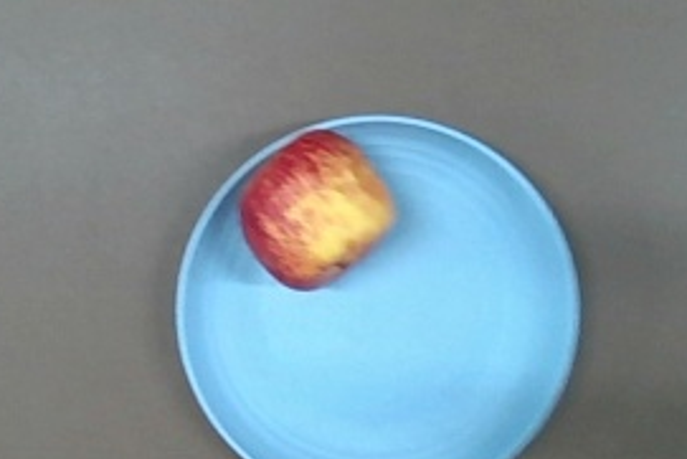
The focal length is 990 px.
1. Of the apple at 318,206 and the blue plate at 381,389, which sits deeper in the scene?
blue plate
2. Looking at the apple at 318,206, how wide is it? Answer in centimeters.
7
